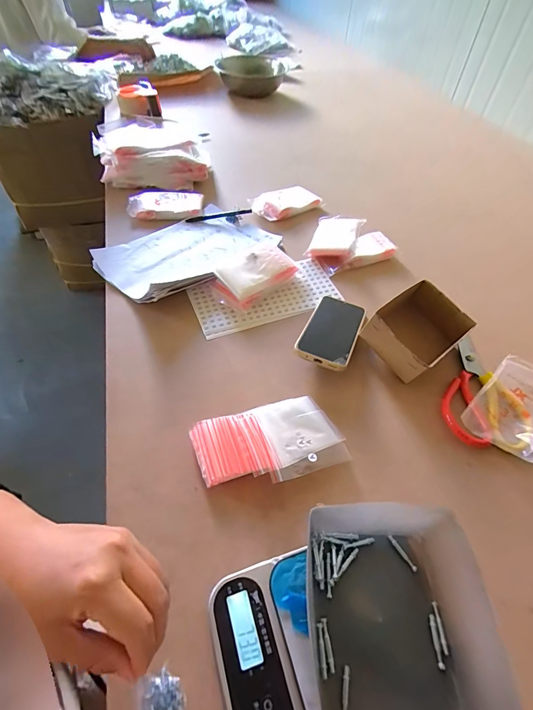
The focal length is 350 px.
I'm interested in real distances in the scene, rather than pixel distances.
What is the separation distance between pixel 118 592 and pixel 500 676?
0.879 ft

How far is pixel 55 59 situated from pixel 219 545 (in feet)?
4.903

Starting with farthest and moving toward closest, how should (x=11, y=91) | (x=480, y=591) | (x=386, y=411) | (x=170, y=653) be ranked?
(x=11, y=91)
(x=386, y=411)
(x=170, y=653)
(x=480, y=591)

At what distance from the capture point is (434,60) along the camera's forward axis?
4.089ft

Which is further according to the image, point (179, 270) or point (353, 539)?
point (179, 270)

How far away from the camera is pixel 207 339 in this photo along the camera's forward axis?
0.534 m

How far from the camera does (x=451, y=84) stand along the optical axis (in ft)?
3.990

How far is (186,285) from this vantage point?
0.558m

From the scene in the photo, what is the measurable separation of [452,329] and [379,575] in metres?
0.349

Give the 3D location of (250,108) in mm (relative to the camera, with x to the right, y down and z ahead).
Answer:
(-54, -809, 1130)

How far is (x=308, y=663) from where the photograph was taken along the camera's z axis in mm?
279

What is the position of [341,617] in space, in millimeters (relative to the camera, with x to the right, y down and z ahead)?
(63, 221, 293)

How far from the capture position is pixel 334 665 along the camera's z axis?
0.903 feet

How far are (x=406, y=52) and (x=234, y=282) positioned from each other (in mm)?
1445

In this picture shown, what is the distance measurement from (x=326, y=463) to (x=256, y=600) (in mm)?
151

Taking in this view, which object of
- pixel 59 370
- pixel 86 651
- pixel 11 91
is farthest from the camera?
pixel 59 370

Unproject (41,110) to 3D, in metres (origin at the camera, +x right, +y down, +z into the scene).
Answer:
(-0.680, -0.741, 1.037)

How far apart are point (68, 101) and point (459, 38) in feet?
4.248

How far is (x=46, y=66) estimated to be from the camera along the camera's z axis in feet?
3.664

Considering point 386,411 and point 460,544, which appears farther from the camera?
point 386,411

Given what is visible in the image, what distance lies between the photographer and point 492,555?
0.379m

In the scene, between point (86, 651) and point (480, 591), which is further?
point (480, 591)

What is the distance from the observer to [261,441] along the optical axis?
0.403m
